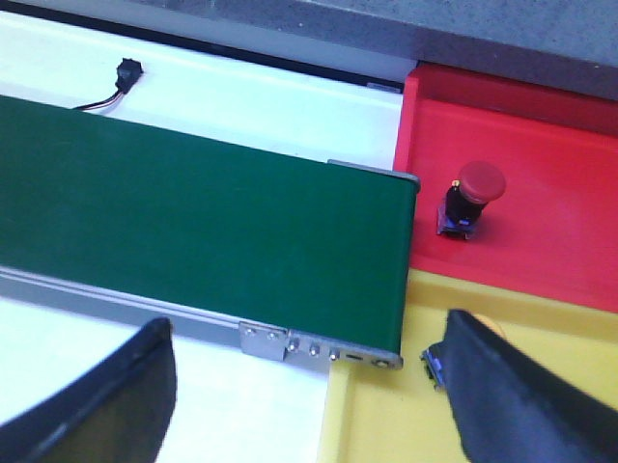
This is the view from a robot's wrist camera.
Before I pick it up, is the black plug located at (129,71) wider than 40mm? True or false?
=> False
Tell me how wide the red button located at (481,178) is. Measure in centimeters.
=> 3.6
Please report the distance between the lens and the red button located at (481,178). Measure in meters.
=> 0.387
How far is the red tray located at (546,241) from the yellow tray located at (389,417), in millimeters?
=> 225
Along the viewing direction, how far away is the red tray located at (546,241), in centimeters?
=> 44.9
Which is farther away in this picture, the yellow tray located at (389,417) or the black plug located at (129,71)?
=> black plug
